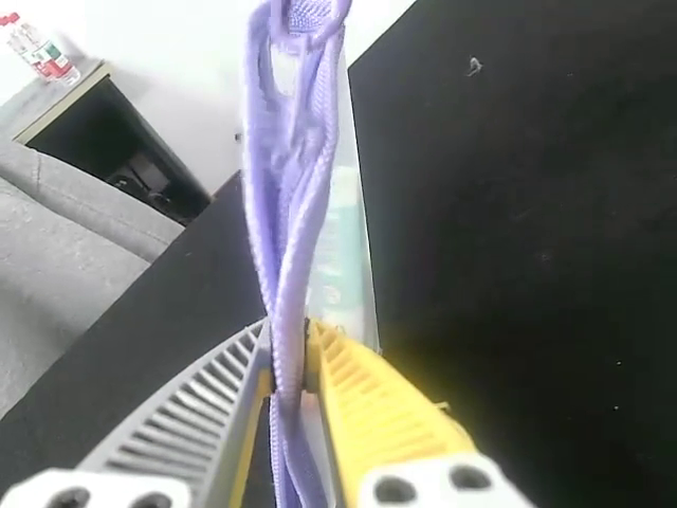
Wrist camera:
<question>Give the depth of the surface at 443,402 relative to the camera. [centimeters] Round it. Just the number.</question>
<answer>26</answer>
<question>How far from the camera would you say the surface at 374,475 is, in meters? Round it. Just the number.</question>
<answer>0.07</answer>
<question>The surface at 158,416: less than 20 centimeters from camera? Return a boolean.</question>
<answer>True</answer>
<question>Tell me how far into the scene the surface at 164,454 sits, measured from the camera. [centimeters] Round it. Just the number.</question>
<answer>8</answer>
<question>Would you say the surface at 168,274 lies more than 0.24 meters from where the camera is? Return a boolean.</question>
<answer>True</answer>
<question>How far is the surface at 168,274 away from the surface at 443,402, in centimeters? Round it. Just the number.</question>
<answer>32</answer>
